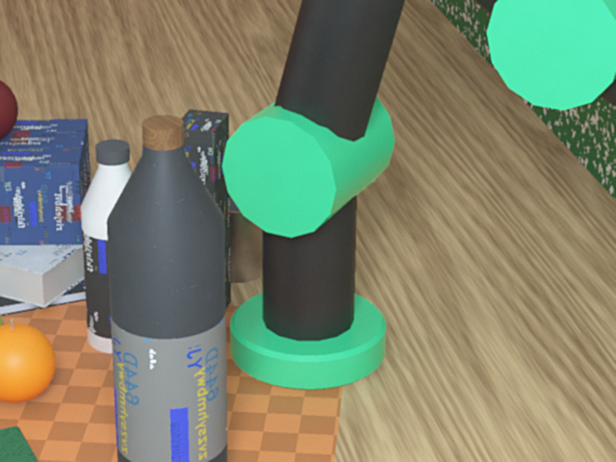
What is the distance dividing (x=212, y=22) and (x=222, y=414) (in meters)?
1.163

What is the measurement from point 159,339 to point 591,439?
1.311 ft

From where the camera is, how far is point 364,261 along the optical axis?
1761 millimetres

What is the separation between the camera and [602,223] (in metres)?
1.847

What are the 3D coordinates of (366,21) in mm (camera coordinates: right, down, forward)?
(47, -168, 1393)

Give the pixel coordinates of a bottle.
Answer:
[167, 307]

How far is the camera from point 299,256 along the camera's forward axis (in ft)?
4.929

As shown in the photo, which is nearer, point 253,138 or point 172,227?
point 172,227

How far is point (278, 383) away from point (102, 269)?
18.8 centimetres

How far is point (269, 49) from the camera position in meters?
2.333

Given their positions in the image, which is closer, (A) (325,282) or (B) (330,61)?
(B) (330,61)

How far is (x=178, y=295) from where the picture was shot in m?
1.279

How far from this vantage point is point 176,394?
1315 millimetres

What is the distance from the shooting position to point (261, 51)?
232.6cm

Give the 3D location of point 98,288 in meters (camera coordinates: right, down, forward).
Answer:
(-0.188, 0.051, 1.561)

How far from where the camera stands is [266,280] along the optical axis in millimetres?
1539

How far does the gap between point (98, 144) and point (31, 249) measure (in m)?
0.189

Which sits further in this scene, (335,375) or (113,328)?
(335,375)
